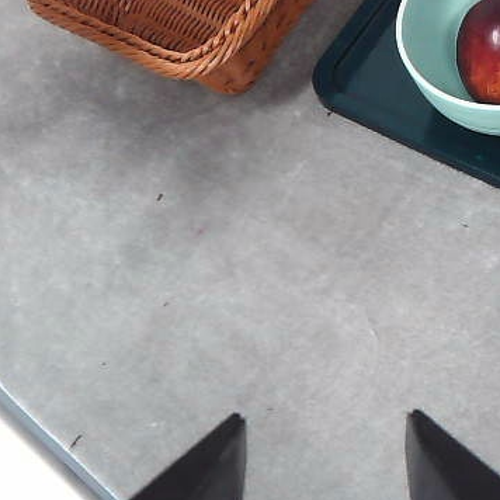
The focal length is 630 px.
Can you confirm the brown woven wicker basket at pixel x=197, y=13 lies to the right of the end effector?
No
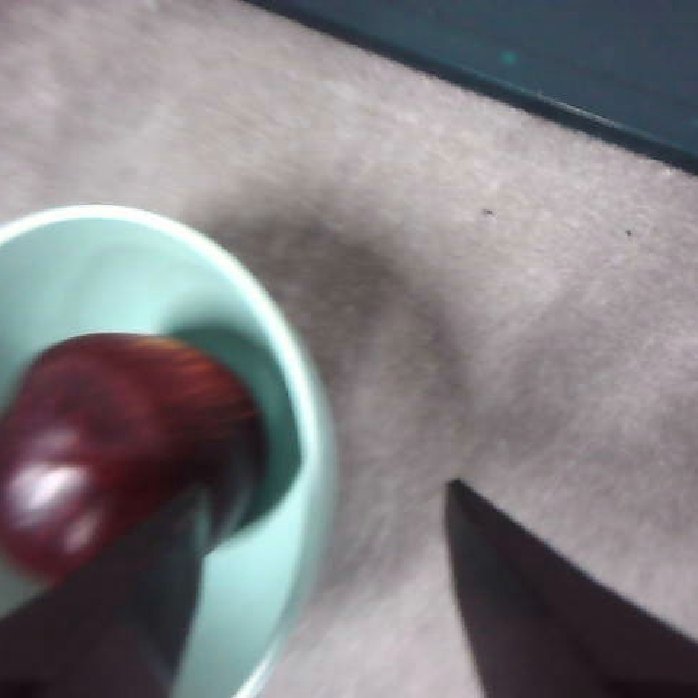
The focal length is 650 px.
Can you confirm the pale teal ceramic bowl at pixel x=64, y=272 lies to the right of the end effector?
No
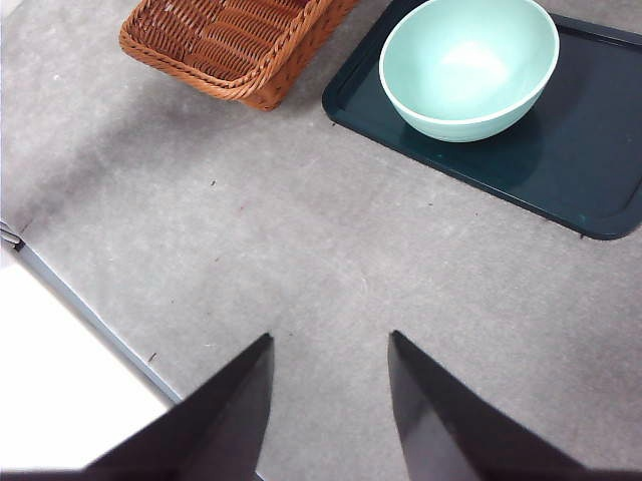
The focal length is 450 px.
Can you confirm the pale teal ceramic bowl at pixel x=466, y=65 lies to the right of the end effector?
Yes
